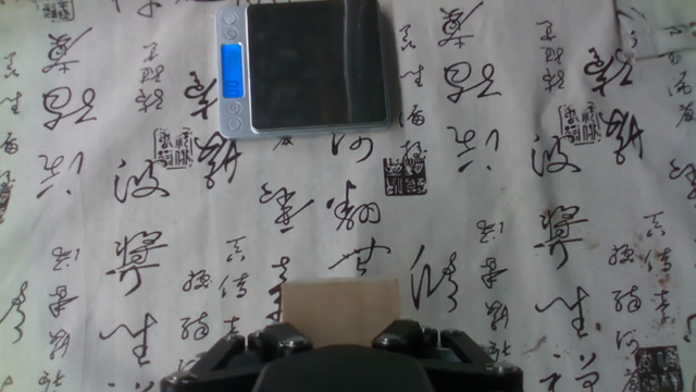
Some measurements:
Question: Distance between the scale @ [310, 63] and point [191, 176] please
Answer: 11.9 cm

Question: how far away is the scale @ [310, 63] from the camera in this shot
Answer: 35.8 cm

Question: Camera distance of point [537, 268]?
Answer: 34.6 cm

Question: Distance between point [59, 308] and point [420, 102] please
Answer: 29.3 cm

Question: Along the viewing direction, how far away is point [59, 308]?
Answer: 33.9 cm

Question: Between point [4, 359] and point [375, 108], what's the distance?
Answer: 30.8 cm

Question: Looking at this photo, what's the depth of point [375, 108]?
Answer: 35.6 cm

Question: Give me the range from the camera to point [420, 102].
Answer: 36.6 cm

